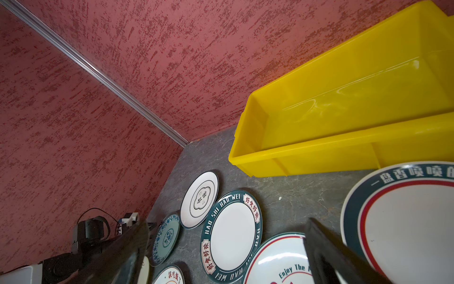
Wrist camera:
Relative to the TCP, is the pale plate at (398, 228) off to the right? yes
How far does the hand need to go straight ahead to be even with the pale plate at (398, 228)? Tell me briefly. Roughly 7.2 cm.
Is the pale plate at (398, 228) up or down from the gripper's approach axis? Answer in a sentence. The gripper should go down.
